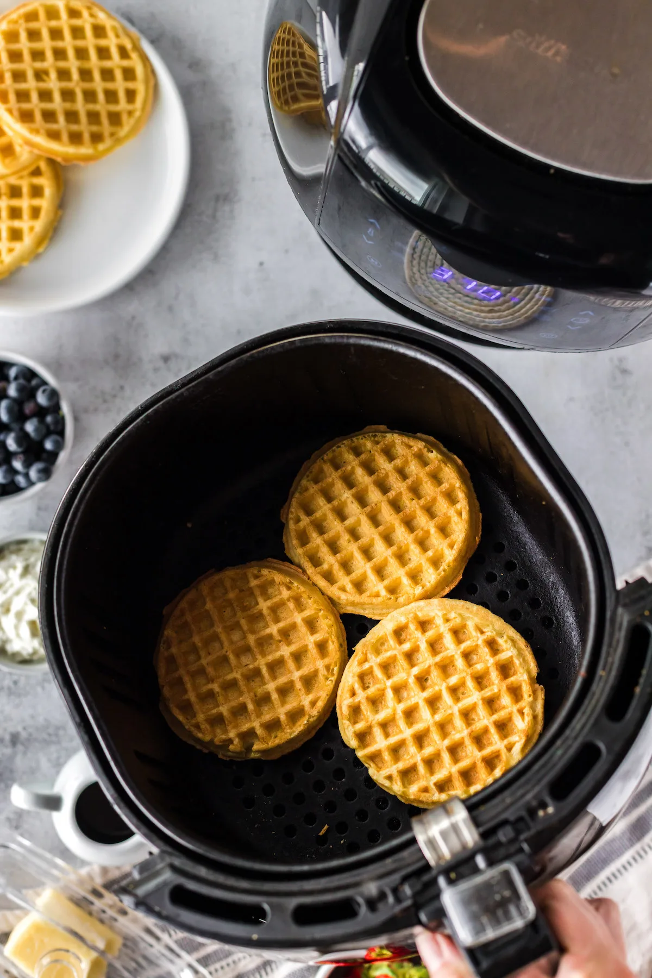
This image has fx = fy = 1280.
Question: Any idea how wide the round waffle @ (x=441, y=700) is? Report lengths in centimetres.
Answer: 10.3

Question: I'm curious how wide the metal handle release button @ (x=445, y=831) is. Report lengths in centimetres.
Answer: 2.5

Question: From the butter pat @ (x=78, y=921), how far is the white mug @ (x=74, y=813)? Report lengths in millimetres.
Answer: 71

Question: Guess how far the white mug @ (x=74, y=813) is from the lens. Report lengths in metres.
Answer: 0.719

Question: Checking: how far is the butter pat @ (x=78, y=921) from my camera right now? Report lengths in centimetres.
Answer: 73.8

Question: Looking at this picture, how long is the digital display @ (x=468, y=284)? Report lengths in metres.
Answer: 0.037

